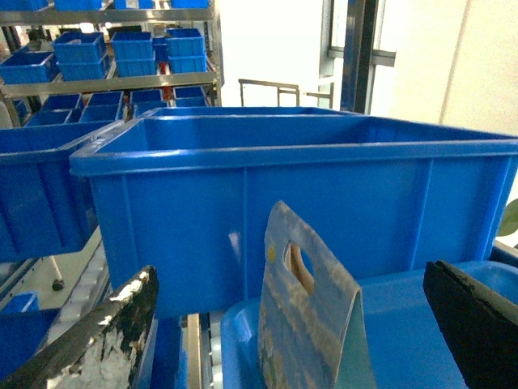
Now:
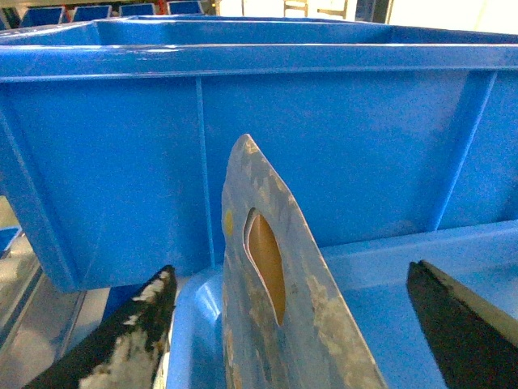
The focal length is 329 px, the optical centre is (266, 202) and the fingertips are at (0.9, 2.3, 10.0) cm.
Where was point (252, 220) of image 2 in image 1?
[288, 248]
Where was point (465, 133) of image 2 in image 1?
[420, 198]
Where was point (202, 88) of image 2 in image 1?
[247, 175]
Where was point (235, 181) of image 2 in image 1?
[276, 227]
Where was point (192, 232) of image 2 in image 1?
[231, 276]
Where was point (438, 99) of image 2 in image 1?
[399, 176]
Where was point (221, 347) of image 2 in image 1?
[256, 356]
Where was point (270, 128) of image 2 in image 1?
[289, 199]
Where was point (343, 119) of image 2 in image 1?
[339, 192]
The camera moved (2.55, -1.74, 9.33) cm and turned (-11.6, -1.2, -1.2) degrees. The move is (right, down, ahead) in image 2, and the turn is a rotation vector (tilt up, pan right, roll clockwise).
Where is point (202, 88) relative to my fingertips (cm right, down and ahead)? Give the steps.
Same point in image 1: (247, 175)
Lens distortion: small
With the camera's turn undone = (247, 175) rotated by (11.6, 1.2, 1.2) degrees = (255, 106)
Disparity in x = 255 - 202 = 53 px
Pixels from centre = 255 - 266 = -11 px
Depth = (focal length * move right - pixels from centre * move ahead) / disparity = (329 * 2.55 - (-11) * 9.33) / 53 = (838.95 - (-102.63)) / 53 = 941.58 / 53 = 17.8 cm
Right of the camera = (x - centre x) * depth / focal length = (202 - 266) * 17.8 / 329 = -3.5 cm
Down from the camera = (y - centre y) * depth / focal length = (88 - 202) * 17.8 / 329 = -6.2 cm
From the fingertips = (right, down, depth) - fingertips = (-3.5, -6.2, 17.8) - (0.9, 2.3, 10.0) = (-4.4, -8.5, 7.8) cm
Between the fingers? no
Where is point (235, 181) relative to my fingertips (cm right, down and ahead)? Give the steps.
Same point in image 1: (276, 227)
Lens distortion: small
With the camera's turn undone = (276, 227) rotated by (11.6, 1.2, 1.2) degrees = (283, 160)
Disparity in x = 283 - 235 = 48 px
Pixels from centre = 283 - 266 = 17 px
Depth = (focal length * move right - pixels from centre * move ahead) / disparity = (329 * 2.55 - 17 * 9.33) / 48 = (838.95 - 158.61) / 48 = 680.34 / 48 = 14.2 cm
Right of the camera = (x - centre x) * depth / focal length = (235 - 266) * 14.2 / 329 = -1.3 cm
Down from the camera = (y - centre y) * depth / focal length = (181 - 202) * 14.2 / 329 = -0.9 cm
From the fingertips = (right, down, depth) - fingertips = (-1.3, -0.9, 14.2) - (0.9, 2.3, 10.0) = (-2.2, -3.2, 4.2) cm
Between the fingers? no
